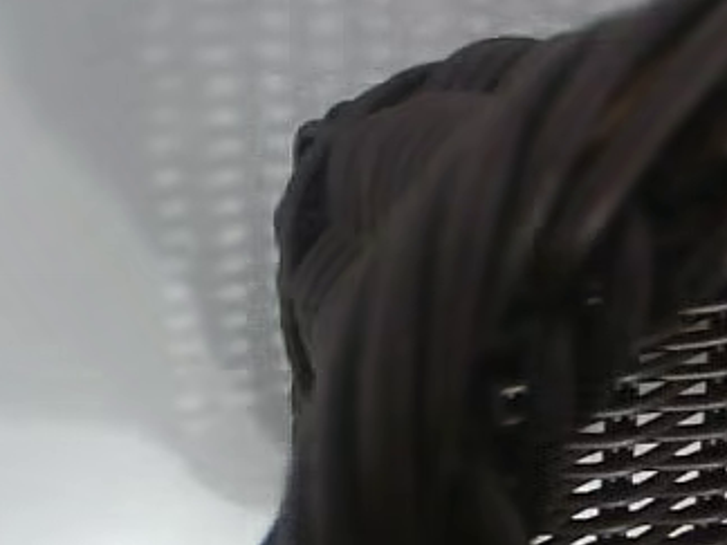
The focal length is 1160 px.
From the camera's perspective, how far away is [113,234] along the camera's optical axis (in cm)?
19.0

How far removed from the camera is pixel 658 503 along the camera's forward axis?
192 mm

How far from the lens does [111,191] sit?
7.35 inches

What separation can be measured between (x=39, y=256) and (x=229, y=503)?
6.0 cm

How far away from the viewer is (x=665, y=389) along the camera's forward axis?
0.609 ft

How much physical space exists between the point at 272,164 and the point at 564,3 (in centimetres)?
6.0

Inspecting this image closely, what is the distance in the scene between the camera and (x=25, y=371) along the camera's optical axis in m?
0.19

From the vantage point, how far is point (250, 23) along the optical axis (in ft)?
0.61

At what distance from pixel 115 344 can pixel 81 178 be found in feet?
0.10

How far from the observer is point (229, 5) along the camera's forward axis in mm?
184

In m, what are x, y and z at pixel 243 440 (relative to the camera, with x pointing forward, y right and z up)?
(0.212, -0.022, -0.031)

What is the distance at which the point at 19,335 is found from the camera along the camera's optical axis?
19.0cm

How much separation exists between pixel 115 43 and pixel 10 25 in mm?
15

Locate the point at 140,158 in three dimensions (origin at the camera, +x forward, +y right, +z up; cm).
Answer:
(18.7, -3.5, 1.8)

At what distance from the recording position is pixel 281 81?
191 millimetres

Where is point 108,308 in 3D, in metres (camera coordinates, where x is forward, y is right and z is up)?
(0.194, -0.042, -0.006)
